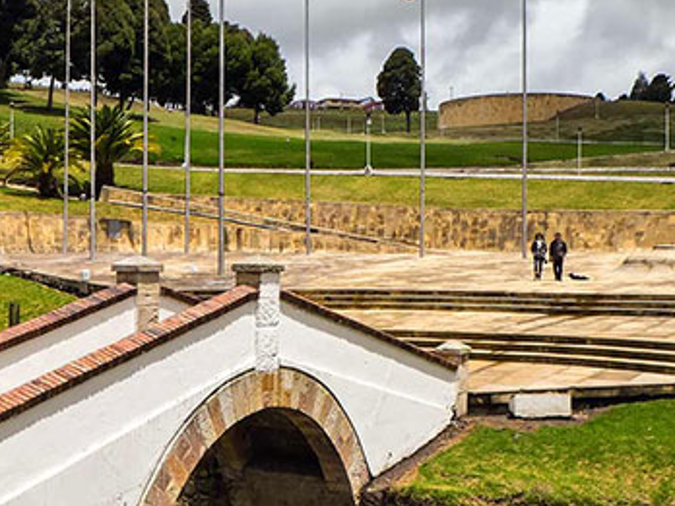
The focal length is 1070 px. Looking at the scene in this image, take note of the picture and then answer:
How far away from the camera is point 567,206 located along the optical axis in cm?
4228

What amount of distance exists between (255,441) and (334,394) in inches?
90.2

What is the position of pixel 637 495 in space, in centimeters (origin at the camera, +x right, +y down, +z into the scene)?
(403, 325, 1462)

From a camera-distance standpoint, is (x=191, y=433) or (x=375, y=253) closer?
(x=191, y=433)

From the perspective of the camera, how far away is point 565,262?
3326 centimetres

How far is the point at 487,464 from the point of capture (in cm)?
1610

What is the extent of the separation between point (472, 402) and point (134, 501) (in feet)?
23.0

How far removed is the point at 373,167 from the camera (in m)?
61.3

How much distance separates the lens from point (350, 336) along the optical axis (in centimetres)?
1614

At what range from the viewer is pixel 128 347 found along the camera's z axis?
12.6m

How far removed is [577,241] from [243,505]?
24.9 meters

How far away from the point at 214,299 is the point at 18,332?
3.07 metres

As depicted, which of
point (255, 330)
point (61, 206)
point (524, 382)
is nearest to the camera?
point (255, 330)

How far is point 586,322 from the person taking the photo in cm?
2235

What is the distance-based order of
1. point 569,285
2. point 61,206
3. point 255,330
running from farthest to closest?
point 61,206, point 569,285, point 255,330

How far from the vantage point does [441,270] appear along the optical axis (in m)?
30.6

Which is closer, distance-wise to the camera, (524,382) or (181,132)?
(524,382)

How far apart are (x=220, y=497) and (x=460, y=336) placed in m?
6.08

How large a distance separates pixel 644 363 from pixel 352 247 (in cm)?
2241

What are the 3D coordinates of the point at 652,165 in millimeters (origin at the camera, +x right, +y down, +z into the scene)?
(18702, -5194, 63617)

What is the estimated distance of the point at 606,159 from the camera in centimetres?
6723

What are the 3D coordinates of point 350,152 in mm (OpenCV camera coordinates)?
(883, -7070, 74817)
